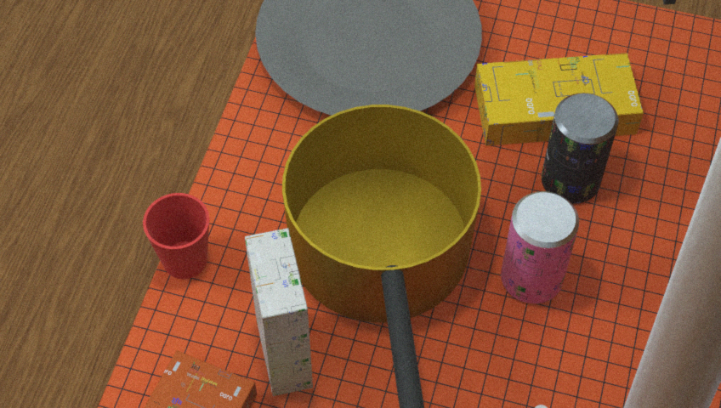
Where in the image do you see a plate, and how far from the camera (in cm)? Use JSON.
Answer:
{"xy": [368, 50], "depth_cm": 150.5}

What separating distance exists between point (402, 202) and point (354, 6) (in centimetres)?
29.0

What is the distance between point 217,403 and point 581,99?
486 millimetres

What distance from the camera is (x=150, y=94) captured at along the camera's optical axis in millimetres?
2407

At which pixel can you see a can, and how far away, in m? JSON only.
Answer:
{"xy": [579, 146], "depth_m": 1.299}

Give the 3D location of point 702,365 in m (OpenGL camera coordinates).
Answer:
(0.217, -0.103, -0.800)

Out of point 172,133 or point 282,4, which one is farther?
point 172,133

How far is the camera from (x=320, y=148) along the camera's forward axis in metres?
1.34

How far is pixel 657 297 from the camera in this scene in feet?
4.36

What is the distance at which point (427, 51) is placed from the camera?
4.938 feet

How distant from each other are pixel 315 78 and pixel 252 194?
0.560 ft

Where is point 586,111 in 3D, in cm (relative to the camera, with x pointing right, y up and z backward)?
(23.4, 9.6, -131.0)

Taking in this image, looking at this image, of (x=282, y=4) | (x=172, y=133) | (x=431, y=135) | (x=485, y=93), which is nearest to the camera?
(x=431, y=135)

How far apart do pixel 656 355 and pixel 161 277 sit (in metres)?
0.66

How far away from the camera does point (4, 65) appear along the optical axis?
244.5 cm

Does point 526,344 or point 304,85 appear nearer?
point 526,344

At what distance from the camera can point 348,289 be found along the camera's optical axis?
4.140 ft

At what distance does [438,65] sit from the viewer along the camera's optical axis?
1488mm

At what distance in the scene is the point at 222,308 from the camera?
4.336ft
